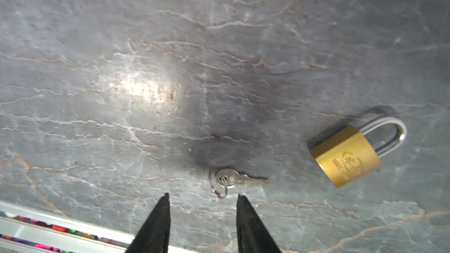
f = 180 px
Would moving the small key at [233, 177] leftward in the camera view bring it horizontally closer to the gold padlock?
no
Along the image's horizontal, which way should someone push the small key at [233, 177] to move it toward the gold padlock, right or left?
right
